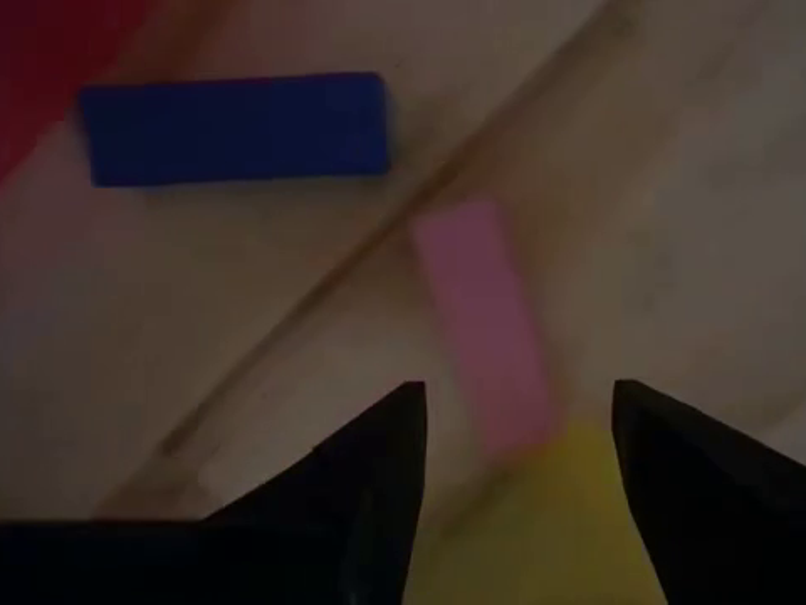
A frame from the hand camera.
The displacement from the fingertips to the blue block located at x=277, y=126 in the end-effector frame is 6.1 centimetres to the left, 5.1 centimetres up and 5.2 centimetres forward.
From the viewpoint of this photo, the small pink block located at x=487, y=321 is 16.2 centimetres away.
In the left-right direction, the small pink block located at x=487, y=321 is displaced from the claw by 0.5 centimetres to the left.
